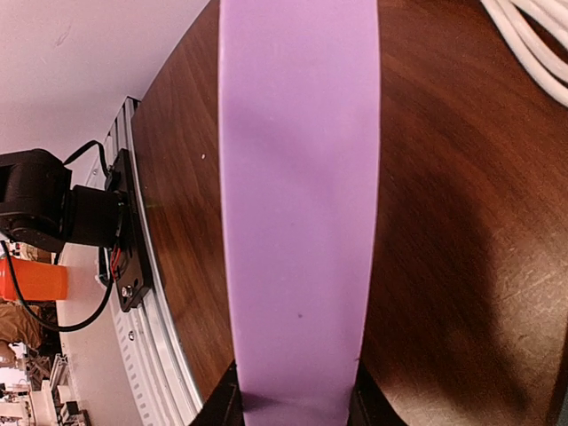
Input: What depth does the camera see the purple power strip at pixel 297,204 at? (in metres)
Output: 0.060
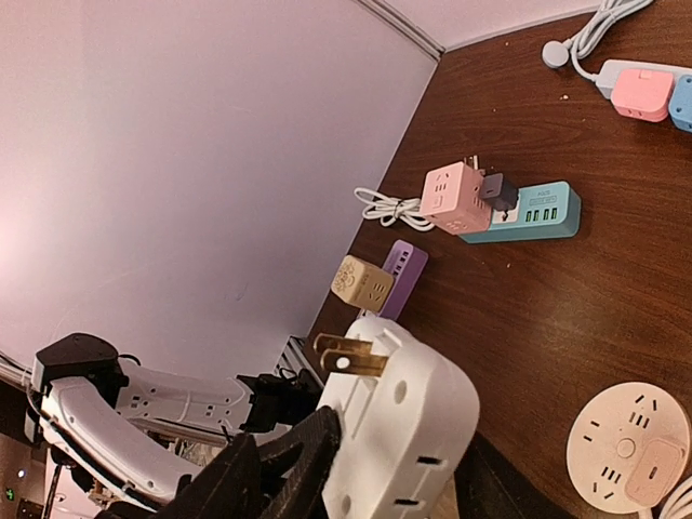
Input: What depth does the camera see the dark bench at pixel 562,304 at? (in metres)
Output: 0.313
